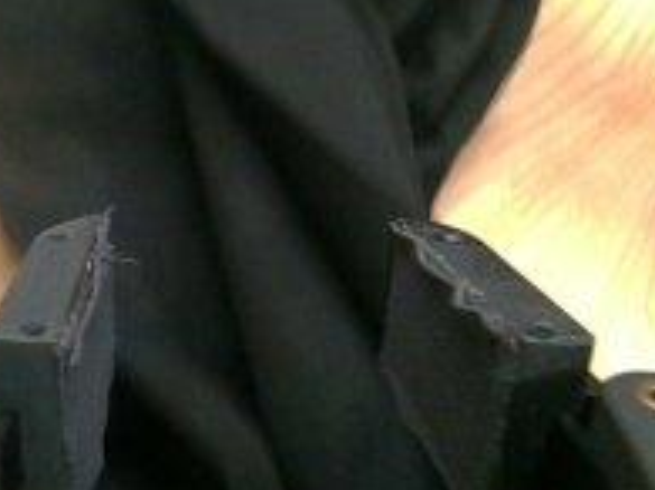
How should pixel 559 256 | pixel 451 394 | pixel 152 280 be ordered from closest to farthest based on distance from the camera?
pixel 451 394
pixel 152 280
pixel 559 256

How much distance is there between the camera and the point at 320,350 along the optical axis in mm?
157

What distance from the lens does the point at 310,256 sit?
0.560ft

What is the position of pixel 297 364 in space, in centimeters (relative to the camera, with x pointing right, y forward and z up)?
(-0.7, 15.4, -2.5)

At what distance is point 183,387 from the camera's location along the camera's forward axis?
0.479 ft

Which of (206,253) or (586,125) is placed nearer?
(206,253)

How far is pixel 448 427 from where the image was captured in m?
0.092

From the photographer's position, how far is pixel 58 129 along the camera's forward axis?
0.547 feet

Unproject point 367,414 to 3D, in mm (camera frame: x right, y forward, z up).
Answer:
(7, 151, -34)

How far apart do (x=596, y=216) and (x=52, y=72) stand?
176 millimetres

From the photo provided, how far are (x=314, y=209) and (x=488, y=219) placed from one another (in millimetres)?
76

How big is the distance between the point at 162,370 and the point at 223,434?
0.018 meters

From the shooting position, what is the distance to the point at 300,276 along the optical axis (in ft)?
0.546

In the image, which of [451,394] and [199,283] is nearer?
[451,394]

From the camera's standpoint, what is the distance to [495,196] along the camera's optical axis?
0.239 metres

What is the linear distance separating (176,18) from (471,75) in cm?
11.1

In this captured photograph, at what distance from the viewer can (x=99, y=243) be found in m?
0.096

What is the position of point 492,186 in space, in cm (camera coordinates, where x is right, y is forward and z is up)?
(4.9, 24.1, 1.8)

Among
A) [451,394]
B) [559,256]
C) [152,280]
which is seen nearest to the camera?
[451,394]

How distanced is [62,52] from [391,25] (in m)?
0.108

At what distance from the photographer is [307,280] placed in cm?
16.7

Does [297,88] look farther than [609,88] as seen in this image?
No

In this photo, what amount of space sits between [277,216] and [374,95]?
0.142ft
